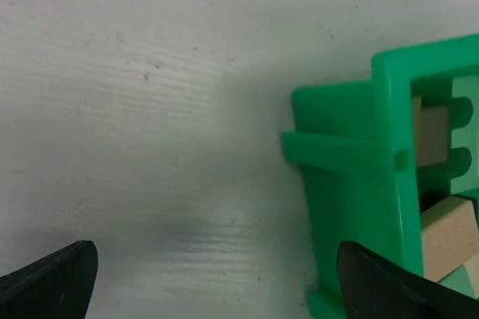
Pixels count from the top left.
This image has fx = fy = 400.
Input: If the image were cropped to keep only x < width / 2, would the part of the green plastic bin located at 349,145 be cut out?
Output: yes
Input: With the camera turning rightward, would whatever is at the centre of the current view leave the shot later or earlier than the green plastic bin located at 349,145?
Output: earlier
